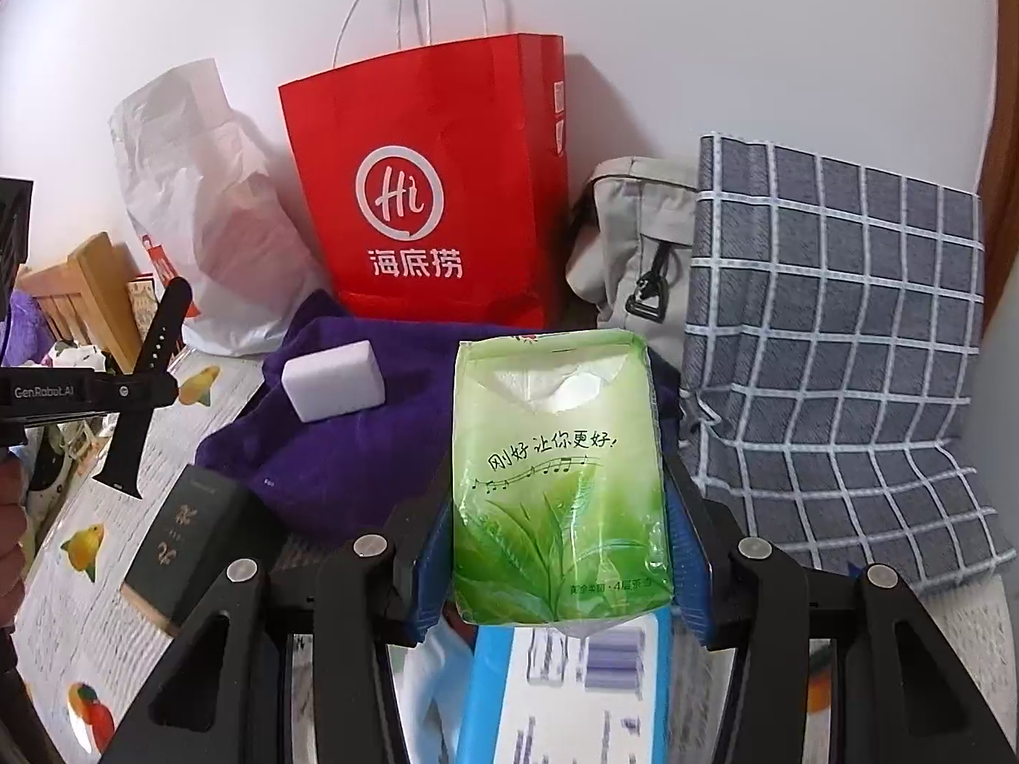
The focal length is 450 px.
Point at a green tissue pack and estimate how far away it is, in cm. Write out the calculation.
Location: (559, 485)
Edge pixels: (452, 487), (664, 473)
Apparent size = sqrt((664 - 452)^2 + (487 - 473)^2) = 212 px
True size: about 5.1 cm
Distance from the camera = focal length * true size / apparent size = 450 * 5.1 / 212 = 10.8 cm
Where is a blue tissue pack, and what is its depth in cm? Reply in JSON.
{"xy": [562, 710], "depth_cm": 14.1}
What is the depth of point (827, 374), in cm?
27.7
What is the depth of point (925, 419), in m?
0.272
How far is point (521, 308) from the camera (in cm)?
38.5
